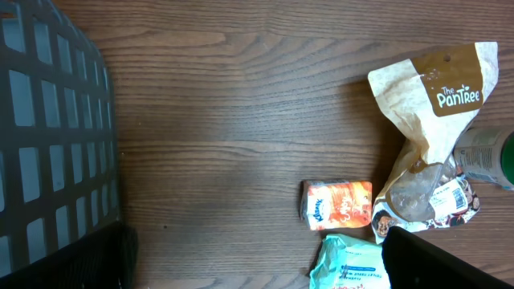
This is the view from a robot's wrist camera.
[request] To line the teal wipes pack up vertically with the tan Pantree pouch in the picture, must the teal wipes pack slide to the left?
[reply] no
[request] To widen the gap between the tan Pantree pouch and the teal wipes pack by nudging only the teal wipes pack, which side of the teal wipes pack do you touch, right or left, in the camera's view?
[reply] right
